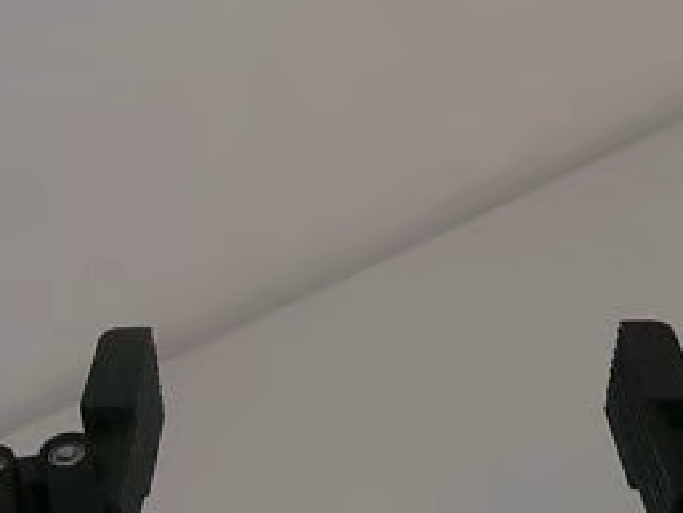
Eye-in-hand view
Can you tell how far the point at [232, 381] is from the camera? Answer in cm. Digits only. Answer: 37.3
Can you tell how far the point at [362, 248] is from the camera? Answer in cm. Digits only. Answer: 40.7
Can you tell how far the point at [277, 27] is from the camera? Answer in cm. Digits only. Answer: 34.9
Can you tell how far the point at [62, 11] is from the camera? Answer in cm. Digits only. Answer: 31.6
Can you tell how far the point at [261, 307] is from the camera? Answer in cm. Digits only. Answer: 40.0
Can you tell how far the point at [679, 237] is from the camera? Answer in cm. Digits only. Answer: 37.9
